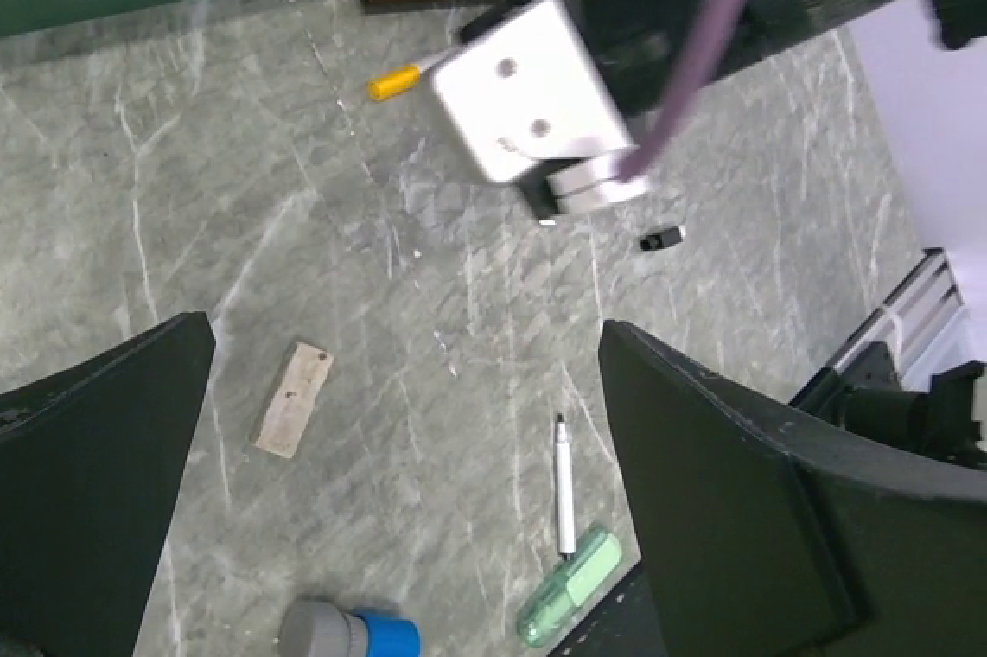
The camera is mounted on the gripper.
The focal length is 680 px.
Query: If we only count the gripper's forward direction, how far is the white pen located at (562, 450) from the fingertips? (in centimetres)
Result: 9.4 centimetres or so.
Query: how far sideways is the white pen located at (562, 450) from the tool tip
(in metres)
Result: Close to 0.087 metres to the right.
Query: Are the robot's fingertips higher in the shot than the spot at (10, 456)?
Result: Yes.
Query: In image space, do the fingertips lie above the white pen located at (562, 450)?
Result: Yes.
